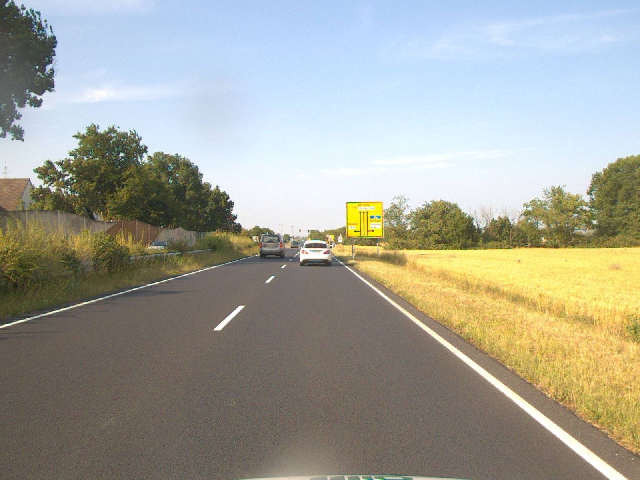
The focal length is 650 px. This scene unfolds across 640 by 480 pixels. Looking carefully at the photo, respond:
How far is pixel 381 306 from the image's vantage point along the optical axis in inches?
588

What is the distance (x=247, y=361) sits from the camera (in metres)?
8.11

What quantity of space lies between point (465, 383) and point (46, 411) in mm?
4210

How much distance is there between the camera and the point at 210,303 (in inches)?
601

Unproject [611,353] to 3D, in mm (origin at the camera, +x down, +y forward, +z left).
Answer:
(1533, 9151, -4148)

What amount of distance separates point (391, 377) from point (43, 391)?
3670 mm

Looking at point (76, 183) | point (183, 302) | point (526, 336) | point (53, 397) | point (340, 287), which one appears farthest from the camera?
point (76, 183)

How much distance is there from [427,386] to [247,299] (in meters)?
10.2

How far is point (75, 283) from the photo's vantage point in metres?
16.7

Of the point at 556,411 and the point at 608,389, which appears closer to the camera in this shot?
the point at 556,411

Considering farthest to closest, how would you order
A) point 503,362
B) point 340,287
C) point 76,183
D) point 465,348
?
point 76,183, point 340,287, point 465,348, point 503,362

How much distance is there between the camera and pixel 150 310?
13.9 m

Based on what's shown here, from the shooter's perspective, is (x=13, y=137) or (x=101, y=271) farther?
(x=13, y=137)

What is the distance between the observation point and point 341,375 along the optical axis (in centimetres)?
742

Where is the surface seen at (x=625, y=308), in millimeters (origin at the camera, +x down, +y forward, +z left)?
(1605, 15773, -7478)

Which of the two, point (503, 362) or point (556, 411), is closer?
point (556, 411)

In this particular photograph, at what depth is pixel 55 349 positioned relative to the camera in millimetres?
8935

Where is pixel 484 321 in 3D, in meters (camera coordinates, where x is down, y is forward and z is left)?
(1.45, 12.13, -3.10)

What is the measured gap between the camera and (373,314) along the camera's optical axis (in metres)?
13.6

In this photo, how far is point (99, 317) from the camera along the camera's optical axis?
1253 centimetres

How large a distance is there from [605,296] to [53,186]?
2278 inches

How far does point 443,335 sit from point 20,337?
21.8 ft

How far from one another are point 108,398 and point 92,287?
1308 cm
